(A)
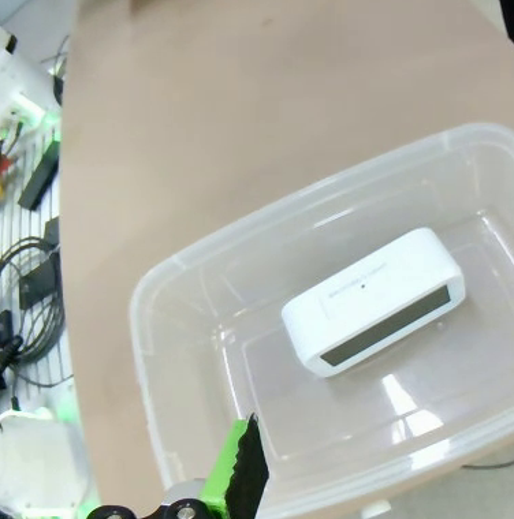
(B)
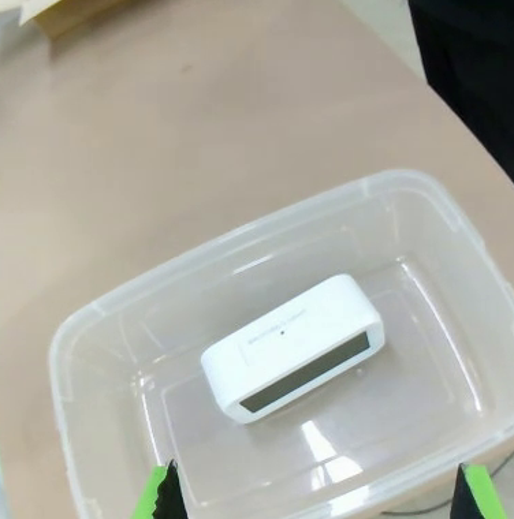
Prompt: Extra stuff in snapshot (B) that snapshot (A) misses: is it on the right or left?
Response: right

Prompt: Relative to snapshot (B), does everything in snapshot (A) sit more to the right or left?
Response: right

